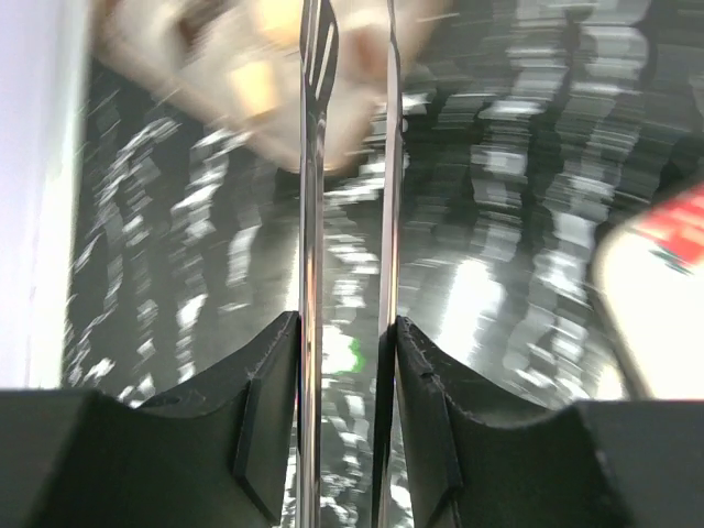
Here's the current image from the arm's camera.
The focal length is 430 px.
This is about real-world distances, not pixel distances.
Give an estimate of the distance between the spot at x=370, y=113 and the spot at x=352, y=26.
approximately 0.059m
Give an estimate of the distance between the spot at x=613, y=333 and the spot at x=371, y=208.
approximately 0.206m
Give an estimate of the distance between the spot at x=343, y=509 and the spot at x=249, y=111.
approximately 0.341m
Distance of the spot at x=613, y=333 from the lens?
approximately 0.319m
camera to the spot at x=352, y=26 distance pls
approximately 0.298m
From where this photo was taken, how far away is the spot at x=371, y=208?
approximately 0.333m
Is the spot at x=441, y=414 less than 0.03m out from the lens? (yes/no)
no
